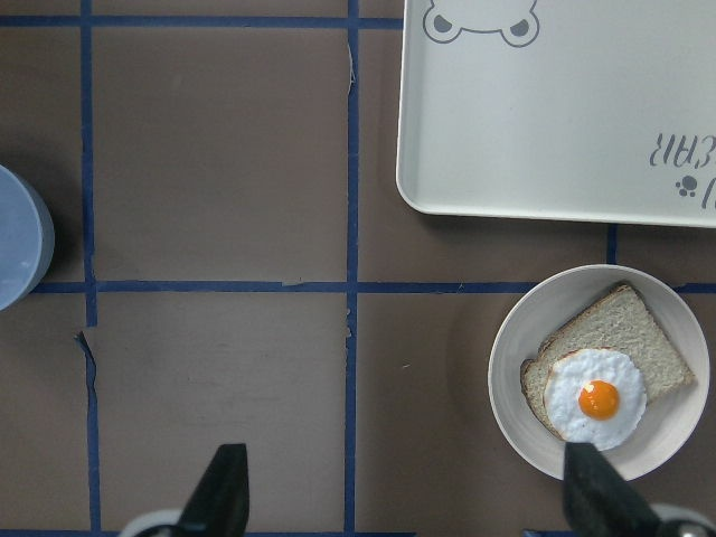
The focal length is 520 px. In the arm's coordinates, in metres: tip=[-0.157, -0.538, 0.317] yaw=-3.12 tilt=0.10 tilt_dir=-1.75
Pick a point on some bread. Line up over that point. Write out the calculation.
Bread: at (620, 323)
Going straight down, the gripper lands at: (370, 329)
Gap right in the picture ≈ 0.222 m
Gap up in the picture ≈ 0.001 m
Picture right, in the arm's axes = (cos(yaw), sin(yaw)) = (cos(-3.12), sin(-3.12)) = (-1.000, -0.022)
Picture up, in the arm's axes = (-sin(yaw), cos(yaw)) = (0.022, -1.000)
Move = gap right * picture right + gap up * picture up = 0.222 * (-1.000, -0.022) + 0.001 * (0.022, -1.000) = (-0.222, -0.006) m
Goal = tip + move = (-0.157, -0.538) + (-0.222, -0.006) = (-0.379, -0.544) m
Length of the move = sqrt((-0.222)^2 + (-0.006)^2) = 0.222 m
Already lined up (within 0.02 m)? 0.222 >= 0.02, so no
